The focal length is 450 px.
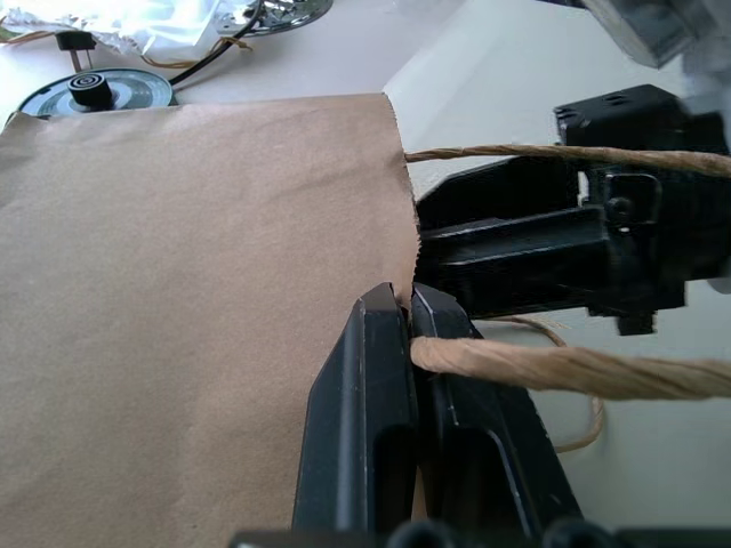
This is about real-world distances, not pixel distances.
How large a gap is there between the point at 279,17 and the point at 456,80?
0.698ft

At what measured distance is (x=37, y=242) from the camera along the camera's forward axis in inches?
5.20

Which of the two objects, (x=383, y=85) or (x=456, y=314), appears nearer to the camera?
(x=456, y=314)

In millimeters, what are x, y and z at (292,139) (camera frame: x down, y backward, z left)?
(-45, -152, 24)

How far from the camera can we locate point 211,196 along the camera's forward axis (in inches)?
5.55

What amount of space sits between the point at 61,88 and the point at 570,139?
39.6cm

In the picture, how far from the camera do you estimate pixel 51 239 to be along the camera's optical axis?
133mm

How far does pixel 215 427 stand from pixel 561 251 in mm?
91

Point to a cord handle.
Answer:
(571, 369)

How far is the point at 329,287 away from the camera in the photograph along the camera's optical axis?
0.114 m

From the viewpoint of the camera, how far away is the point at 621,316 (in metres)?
0.135

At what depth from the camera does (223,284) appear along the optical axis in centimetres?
11.9

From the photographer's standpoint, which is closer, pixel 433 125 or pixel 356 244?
pixel 356 244

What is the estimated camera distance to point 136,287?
12.1cm

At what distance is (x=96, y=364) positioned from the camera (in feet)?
0.345

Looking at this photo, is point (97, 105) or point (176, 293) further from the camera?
point (97, 105)

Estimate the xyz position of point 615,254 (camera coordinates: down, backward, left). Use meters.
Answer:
(-0.005, -0.116, -0.065)
